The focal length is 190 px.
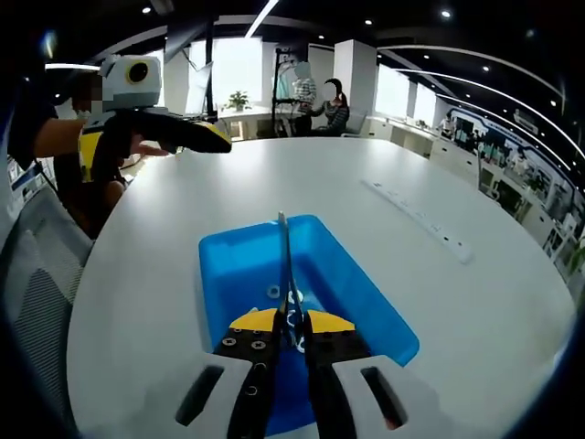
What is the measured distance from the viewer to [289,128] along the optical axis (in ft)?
7.06

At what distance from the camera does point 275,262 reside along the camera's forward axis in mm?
214

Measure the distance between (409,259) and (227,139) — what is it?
0.26m

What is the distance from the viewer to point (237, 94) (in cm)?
251.1

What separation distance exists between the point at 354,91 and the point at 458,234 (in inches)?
162.87

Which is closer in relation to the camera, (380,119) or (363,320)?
(363,320)

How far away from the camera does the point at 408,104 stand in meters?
3.91

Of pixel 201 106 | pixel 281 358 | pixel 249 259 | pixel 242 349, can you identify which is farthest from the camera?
pixel 201 106

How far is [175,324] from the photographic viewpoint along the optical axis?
0.14 metres

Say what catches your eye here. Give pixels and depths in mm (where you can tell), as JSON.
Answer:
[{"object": "tweezers", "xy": [284, 265]}, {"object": "blue container", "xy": [239, 275], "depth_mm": 197}]

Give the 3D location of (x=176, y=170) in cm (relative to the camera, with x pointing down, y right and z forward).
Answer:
(-15.1, -32.6, 45.8)

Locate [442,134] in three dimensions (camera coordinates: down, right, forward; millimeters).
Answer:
(-2249, 3756, 3379)

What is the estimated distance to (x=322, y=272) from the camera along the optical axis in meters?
0.20

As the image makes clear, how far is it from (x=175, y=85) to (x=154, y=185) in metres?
3.99

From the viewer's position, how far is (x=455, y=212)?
13.62 inches

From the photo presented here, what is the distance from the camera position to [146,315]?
14.2 cm

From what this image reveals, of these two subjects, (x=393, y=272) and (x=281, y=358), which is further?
(x=393, y=272)

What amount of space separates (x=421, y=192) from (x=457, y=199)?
0.498 ft
